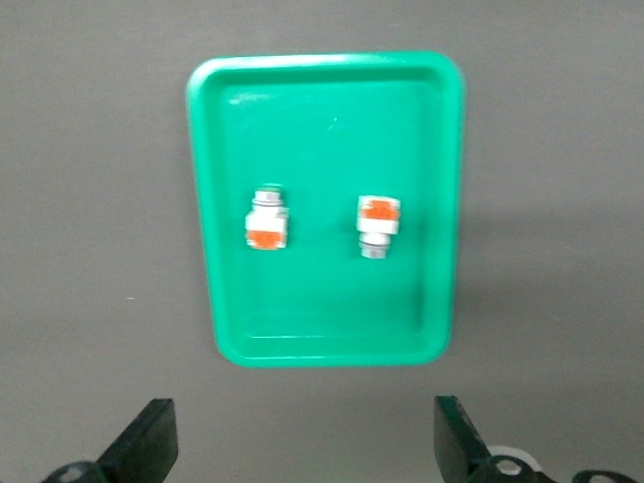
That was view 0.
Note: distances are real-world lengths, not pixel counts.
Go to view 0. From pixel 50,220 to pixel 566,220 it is 57.3 cm.
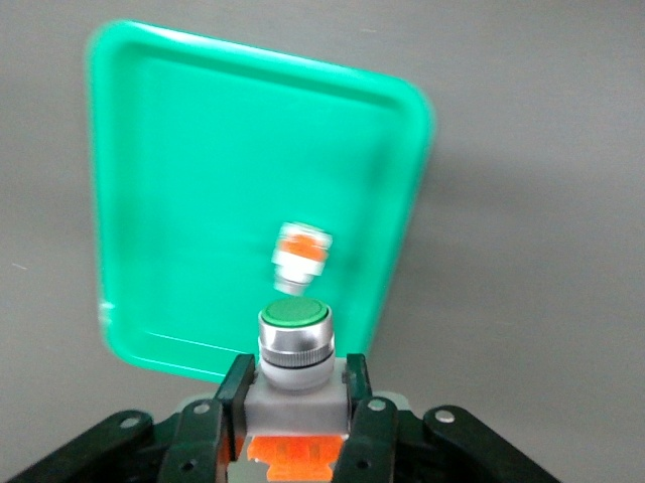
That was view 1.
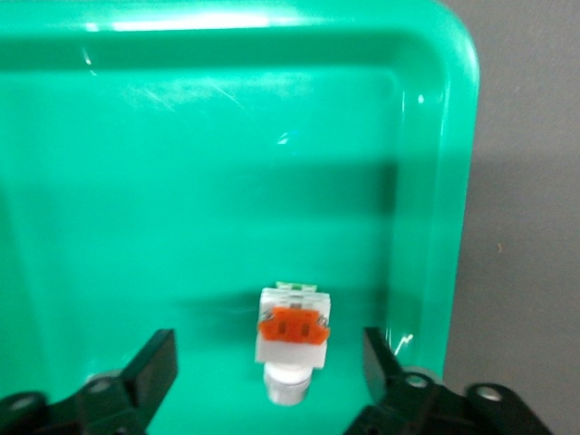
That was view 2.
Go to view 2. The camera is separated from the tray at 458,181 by 15.4 cm.
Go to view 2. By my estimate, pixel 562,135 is 17.5 cm from the camera.
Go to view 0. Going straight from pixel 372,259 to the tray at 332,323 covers 9.1 cm.
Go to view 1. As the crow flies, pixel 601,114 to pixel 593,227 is 10.1 cm.
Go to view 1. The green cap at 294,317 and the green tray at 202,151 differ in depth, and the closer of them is the green cap.
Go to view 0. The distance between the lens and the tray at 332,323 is 52.0 cm.
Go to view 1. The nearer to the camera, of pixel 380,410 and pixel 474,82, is pixel 380,410.
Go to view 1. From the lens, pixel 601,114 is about 31.1 cm away.
